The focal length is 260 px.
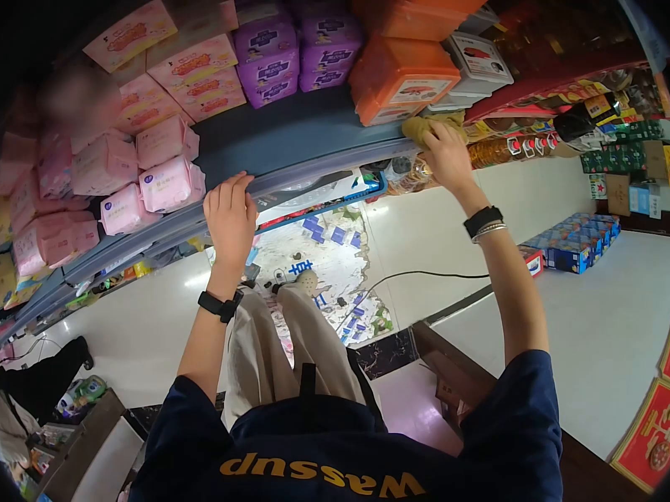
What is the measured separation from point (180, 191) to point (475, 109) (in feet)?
1.691

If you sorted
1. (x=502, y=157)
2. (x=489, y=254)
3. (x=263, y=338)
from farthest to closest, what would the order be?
(x=502, y=157) → (x=263, y=338) → (x=489, y=254)

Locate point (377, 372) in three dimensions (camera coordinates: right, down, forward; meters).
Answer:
(0.253, 0.724, 1.408)

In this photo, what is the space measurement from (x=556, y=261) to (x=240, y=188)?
1.805m

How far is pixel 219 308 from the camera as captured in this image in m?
0.326

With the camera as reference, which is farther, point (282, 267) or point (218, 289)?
point (282, 267)

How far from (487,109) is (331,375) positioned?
2.179 feet

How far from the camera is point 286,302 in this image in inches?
41.37

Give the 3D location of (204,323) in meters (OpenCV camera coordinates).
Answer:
(-0.181, 0.099, 0.315)

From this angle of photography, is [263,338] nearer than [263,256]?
Yes

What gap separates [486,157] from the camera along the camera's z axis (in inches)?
41.92

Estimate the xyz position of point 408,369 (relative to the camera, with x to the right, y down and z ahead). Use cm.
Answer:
(45.4, 72.2, 141.8)

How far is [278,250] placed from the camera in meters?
1.224

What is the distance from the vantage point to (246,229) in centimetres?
35.4

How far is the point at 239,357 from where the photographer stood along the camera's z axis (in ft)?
2.081

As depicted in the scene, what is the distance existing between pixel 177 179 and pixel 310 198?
0.460 m

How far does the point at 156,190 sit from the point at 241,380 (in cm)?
46.6

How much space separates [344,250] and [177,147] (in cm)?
104.8

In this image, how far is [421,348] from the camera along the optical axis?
1371 millimetres

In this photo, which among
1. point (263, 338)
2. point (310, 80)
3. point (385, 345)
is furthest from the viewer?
point (385, 345)

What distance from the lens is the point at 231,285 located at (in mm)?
353

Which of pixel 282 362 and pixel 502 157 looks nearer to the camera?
pixel 282 362

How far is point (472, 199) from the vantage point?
344 millimetres
